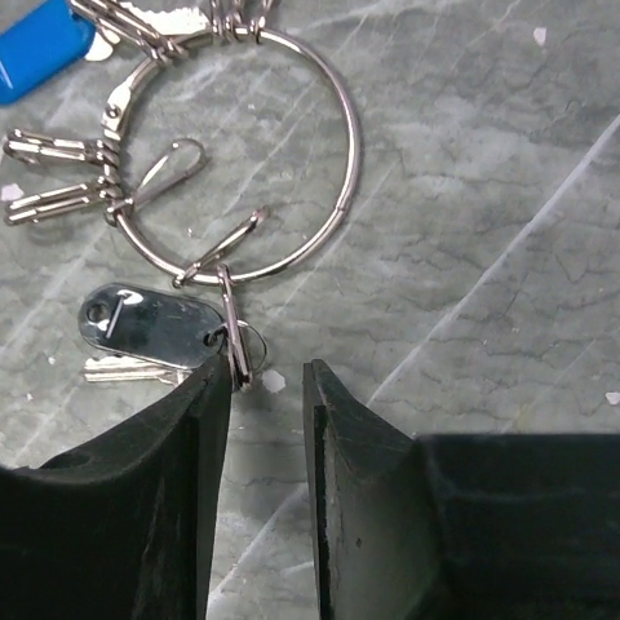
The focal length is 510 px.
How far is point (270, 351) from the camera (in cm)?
15.8
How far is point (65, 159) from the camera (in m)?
0.171
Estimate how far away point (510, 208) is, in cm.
14.9
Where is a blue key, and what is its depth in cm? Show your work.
Location: (51, 38)
Edges: (12, 26), (49, 77)
Size in pixels = √((49 - 12)² + (77 - 26)²) = 63 px
Physical size ≈ 2.2 cm
Distance from the camera = focal length · physical size / size in pixels = 510 · 2.2 / 63 = 17.8 cm
